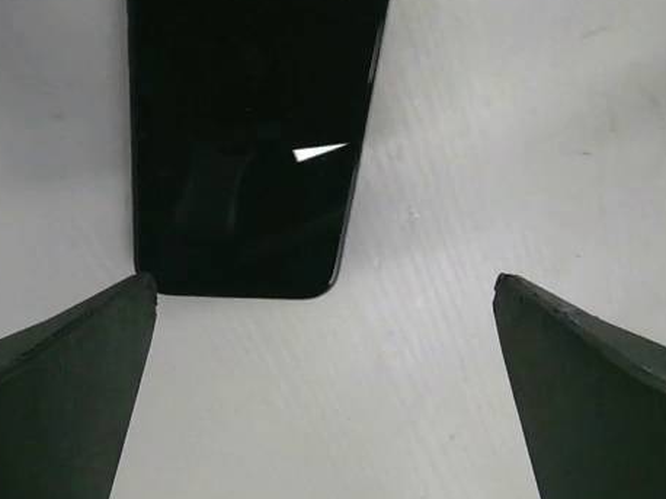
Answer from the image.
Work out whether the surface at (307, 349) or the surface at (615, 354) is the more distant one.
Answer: The surface at (307, 349).
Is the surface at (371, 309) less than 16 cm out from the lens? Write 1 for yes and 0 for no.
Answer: 0
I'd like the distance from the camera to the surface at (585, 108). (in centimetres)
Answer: 19.5 cm.
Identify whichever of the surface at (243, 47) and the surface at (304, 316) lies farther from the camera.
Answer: The surface at (304, 316).
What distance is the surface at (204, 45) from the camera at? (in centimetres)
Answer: 15.9 cm.
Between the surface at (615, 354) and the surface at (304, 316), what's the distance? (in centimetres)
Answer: 14.3 cm.
